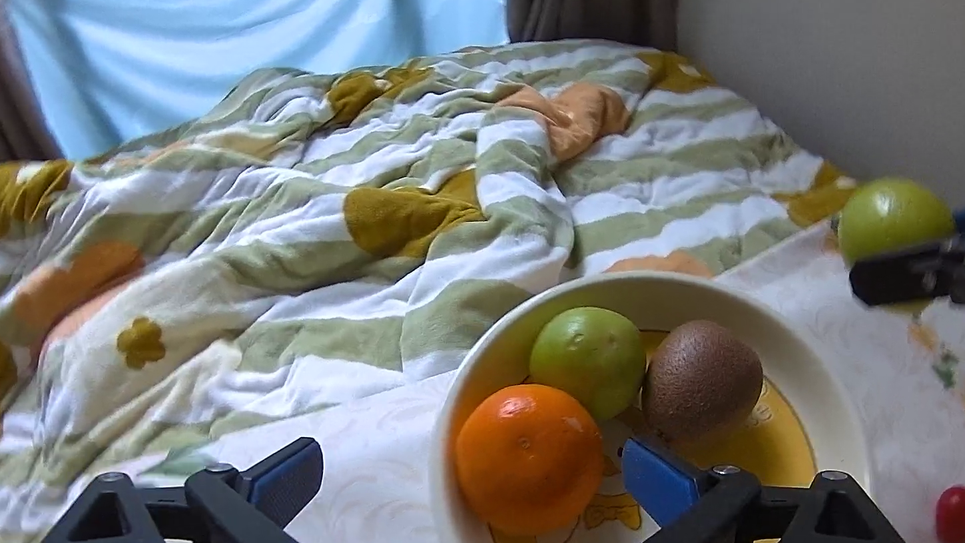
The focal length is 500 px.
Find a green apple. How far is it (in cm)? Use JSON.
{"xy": [589, 361], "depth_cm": 19.6}
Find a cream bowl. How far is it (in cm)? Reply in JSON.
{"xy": [801, 386], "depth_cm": 20.3}
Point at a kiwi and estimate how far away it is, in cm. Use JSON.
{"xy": [702, 381], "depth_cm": 18.7}
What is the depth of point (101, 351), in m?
0.473
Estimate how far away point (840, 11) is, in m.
0.563
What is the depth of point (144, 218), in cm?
59.4
